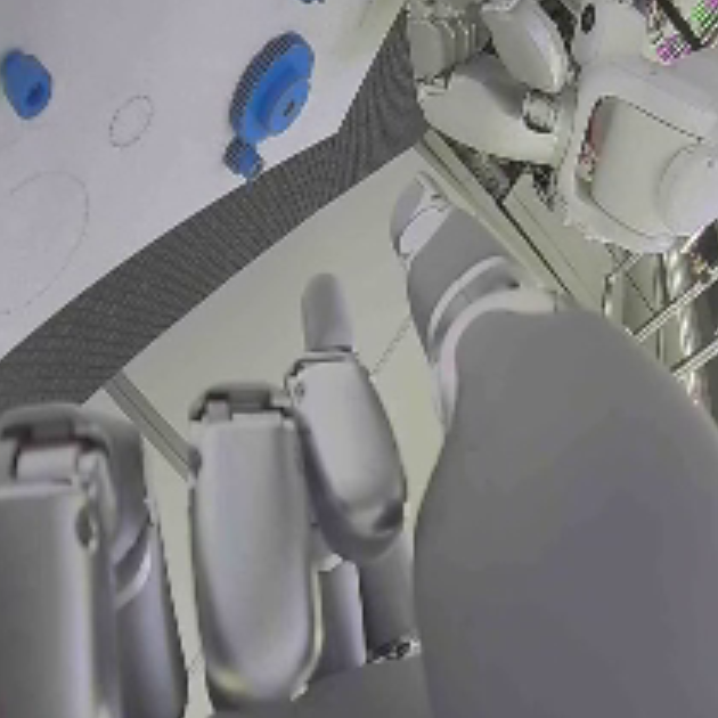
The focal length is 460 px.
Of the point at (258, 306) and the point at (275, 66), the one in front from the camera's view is the point at (275, 66).
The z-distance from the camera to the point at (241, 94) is 24.9 centimetres.
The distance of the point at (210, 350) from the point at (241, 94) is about 103.2 centimetres.
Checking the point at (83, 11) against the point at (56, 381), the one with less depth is the point at (83, 11).
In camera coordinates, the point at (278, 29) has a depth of 24.2 centimetres.
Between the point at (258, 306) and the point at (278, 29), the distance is 108.9 centimetres.
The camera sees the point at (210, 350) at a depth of 122.2 centimetres.
